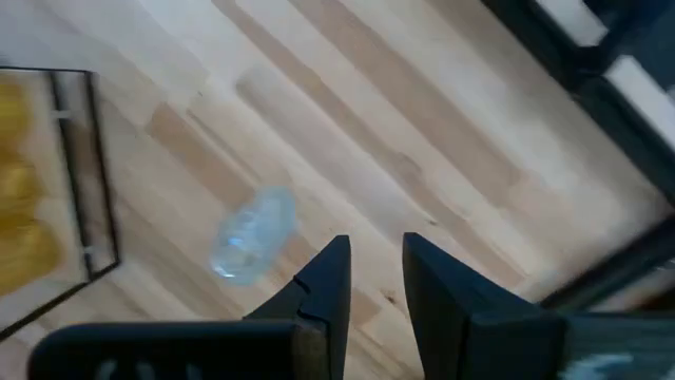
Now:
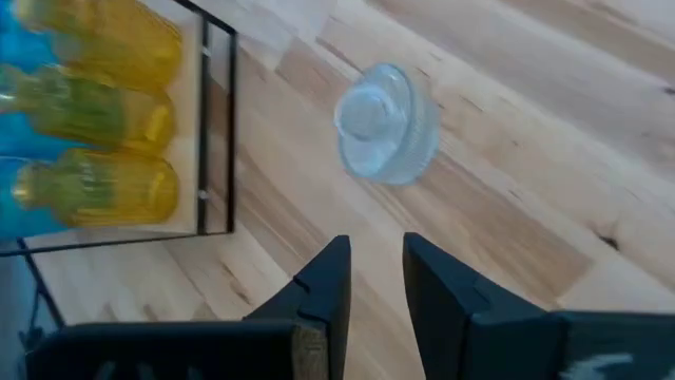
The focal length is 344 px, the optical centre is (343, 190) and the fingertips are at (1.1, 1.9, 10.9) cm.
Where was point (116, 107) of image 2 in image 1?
out of view
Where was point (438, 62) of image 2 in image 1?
[297, 166]
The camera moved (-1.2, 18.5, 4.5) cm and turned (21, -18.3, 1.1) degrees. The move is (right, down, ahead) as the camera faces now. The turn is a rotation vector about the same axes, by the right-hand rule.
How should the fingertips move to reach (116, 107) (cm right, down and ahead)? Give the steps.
In image 1: out of view, so can't triangulate
Estimated depth ~ 27.4 cm
Right of the camera ~ -18.3 cm
Down from the camera ~ -6.7 cm
From the fingertips = (right, down, depth) - fingertips = (-18.3, -6.7, 27.4) - (1.1, 1.9, 10.9) = (-19.4, -8.6, 16.5) cm
If I closed now, would that point be between the fingertips? no
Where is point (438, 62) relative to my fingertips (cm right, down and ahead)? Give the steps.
In image 1: (297, 166)
Lens distortion: small
Corrected for the turn = (297, 166) rotated by (-21, 18.3, -1.1) degrees = (410, 297)
Shift in y = 297 - 62 = 235 px
Pixels from centre = 297 - 190 = 107 px
Depth = (focal length * move down - pixels from centre * move ahead) / shift = (344 * 18.5 - 107 * 4.5) / 235 = (6364 - 481.5) / 235 = 5882.5 / 235 = 25.0 cm
Right of the camera = (x - centre x) * depth / focal length = (438 - 343) * 25.0 / 344 = 6.9 cm
Down from the camera = (y - centre y) * depth / focal length = (62 - 190) * 25.0 / 344 = -9.3 cm
From the fingertips = (right, down, depth) - fingertips = (6.9, -9.3, 25.0) - (1.1, 1.9, 10.9) = (5.8, -11.2, 14.1) cm
If I closed now, would that point be between the fingertips? no
